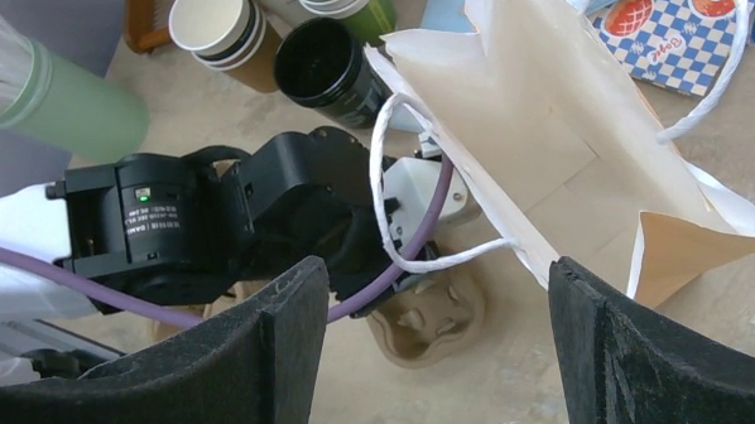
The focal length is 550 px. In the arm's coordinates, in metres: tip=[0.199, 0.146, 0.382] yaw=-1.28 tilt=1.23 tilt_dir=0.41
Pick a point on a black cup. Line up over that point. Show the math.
Black cup: at (341, 90)
Going straight down, the gripper lands at: (575, 351)
Offset right in the picture ≈ -0.189 m
Offset up in the picture ≈ 0.238 m
Picture right, in the arm's axes = (cos(yaw), sin(yaw)) = (cos(-1.28), sin(-1.28)) = (0.287, -0.958)
Picture up, in the arm's axes = (-sin(yaw), cos(yaw)) = (0.958, 0.287)
Move = offset right × picture right + offset up × picture up = -0.189 × (0.287, -0.958) + 0.238 × (0.958, 0.287) = (0.174, 0.249) m
New position = tip + move = (0.199, 0.146) + (0.174, 0.249) = (0.373, 0.395) m
Distance to move = √(0.174² + 0.249²) = 0.304 m
Lined up already (within 0.02 m)? 0.304 ≥ 0.02, so no
